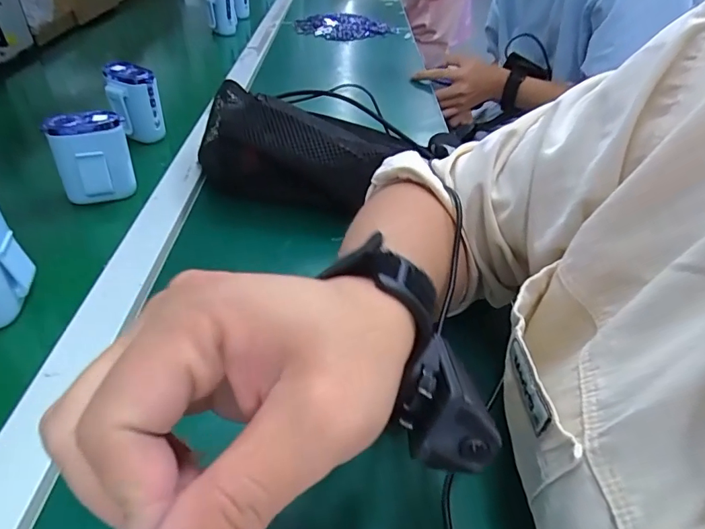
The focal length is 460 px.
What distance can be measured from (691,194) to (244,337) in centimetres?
18.1

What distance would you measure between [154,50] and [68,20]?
22.9 cm

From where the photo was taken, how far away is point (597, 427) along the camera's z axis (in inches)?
7.07

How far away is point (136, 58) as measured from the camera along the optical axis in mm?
1115

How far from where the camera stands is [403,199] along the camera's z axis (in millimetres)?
313

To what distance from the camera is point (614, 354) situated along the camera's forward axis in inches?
7.56

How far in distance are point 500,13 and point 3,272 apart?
0.950 meters

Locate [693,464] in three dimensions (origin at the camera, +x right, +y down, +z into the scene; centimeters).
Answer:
(10.7, 6.3, 15.5)

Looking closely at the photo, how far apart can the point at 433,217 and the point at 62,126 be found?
352 mm

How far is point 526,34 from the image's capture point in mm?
813

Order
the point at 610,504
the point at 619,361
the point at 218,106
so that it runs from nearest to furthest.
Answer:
the point at 610,504 < the point at 619,361 < the point at 218,106

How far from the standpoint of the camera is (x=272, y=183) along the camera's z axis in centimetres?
46.4

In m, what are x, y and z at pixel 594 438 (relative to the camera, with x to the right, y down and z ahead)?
(0.088, 0.064, 0.178)

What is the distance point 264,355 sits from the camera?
122 mm

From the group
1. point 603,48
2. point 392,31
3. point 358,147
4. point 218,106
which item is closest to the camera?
point 358,147

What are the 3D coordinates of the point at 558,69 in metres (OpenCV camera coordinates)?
(0.330, -0.317, 0.778)

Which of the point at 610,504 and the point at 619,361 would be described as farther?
the point at 619,361

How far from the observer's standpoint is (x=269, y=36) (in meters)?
0.971

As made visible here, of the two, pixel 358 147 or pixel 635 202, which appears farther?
pixel 358 147

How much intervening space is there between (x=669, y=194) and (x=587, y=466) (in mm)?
111

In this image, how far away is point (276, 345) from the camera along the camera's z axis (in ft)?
0.401

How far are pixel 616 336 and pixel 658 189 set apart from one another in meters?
0.062
